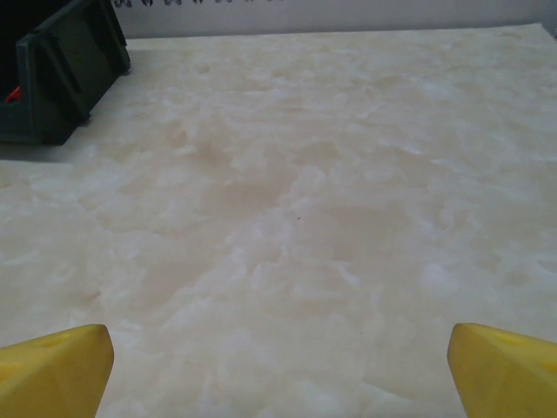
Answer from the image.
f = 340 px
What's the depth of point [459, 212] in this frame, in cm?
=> About 21.7 centimetres.
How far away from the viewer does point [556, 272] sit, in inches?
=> It's 7.3 inches away.
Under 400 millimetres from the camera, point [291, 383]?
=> yep
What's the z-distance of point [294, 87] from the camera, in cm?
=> Depth: 32.4 centimetres.
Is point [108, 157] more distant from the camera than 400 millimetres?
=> nope
